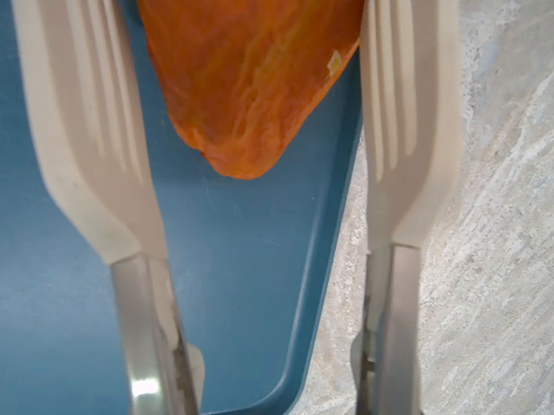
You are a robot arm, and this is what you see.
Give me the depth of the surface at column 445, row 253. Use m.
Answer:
0.208 m.
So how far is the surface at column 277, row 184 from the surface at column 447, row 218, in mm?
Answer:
114 mm.
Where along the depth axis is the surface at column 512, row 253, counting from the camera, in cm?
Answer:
22.5 cm.
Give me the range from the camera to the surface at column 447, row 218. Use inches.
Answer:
7.8 in.
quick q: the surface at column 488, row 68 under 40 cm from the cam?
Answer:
Yes.
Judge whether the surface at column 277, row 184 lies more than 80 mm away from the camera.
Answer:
Yes.
